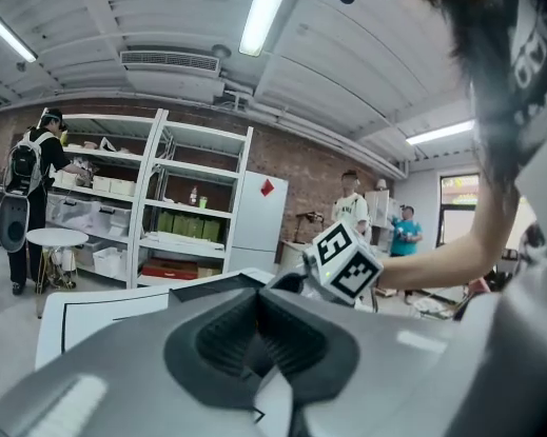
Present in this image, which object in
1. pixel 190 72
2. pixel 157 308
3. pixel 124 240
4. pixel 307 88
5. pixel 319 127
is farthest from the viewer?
pixel 319 127

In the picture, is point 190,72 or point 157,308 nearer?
point 157,308

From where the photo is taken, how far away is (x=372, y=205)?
2979 millimetres

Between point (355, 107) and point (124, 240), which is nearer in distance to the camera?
point (124, 240)

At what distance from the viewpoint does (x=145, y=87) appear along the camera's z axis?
4.585 feet

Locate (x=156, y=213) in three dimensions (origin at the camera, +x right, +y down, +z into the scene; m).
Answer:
(-1.536, -0.058, 1.764)

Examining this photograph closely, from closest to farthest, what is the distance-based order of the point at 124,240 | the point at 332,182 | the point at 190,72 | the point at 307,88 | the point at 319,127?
the point at 124,240 < the point at 190,72 < the point at 307,88 < the point at 319,127 < the point at 332,182

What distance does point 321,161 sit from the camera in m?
2.763

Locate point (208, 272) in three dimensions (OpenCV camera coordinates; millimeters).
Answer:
(-743, 633, 1695)

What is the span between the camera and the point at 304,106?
2258mm

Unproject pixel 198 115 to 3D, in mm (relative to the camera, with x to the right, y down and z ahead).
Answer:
(-1083, -1551, 1936)

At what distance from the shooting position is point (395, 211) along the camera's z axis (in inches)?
125.51

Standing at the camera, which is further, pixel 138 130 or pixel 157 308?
pixel 138 130

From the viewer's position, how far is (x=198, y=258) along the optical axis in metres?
1.937

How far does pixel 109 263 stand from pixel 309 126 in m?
3.123

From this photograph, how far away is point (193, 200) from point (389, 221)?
11.715 ft

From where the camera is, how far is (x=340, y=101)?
6.537 feet

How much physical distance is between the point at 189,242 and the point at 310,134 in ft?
7.747

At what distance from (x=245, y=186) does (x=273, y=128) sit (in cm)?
138.3

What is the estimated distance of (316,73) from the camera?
147.4cm

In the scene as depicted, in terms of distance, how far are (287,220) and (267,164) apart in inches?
37.23

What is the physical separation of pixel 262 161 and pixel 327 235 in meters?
2.333

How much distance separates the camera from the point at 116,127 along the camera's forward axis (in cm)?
125.6
